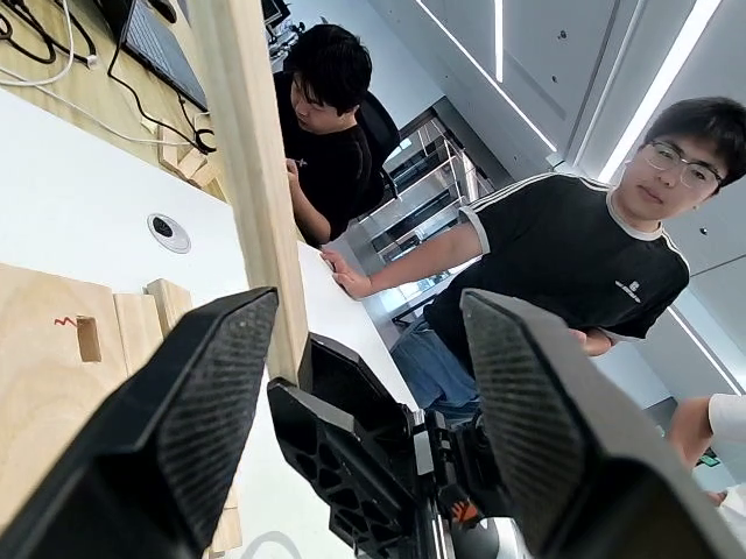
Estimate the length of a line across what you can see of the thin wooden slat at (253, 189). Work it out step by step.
Real size ~ 1.9 cm
Edges: (227, 195), (287, 183)
Size in pixels = sqrt((287 - 227)**2 + (195 - 183)**2) = 61 px
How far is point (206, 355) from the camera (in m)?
0.062
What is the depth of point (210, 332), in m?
0.066
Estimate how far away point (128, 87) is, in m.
0.535
